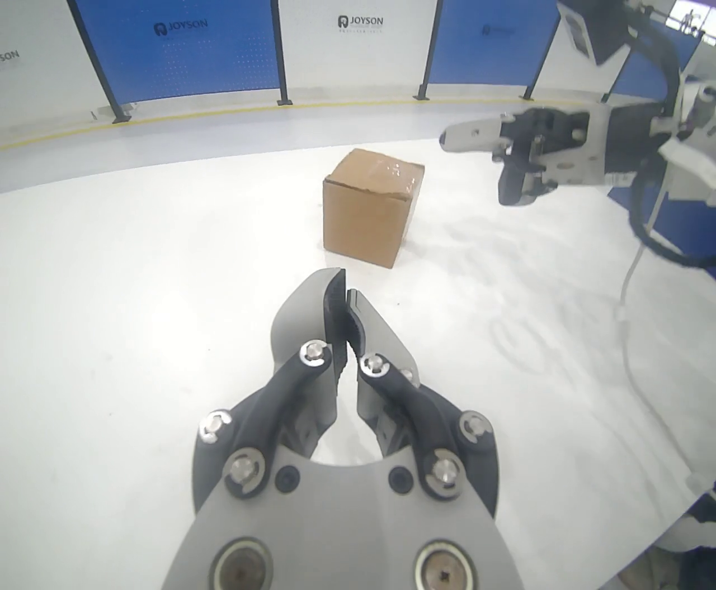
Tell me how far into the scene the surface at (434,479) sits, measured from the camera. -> about 5.7cm
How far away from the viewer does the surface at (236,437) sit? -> about 6.9cm
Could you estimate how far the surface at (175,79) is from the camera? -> about 215.6cm
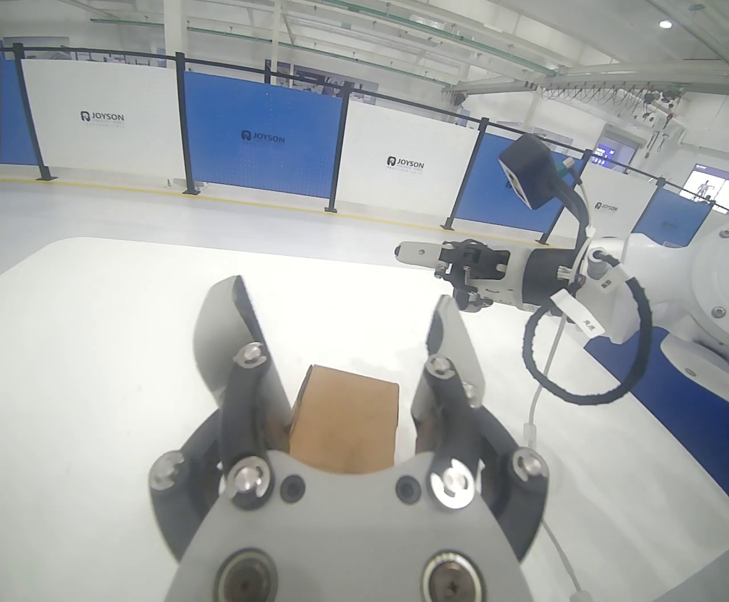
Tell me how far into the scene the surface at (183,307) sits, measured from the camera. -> about 40.2cm
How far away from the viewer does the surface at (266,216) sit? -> about 266.2cm
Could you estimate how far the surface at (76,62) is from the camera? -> about 203.6cm
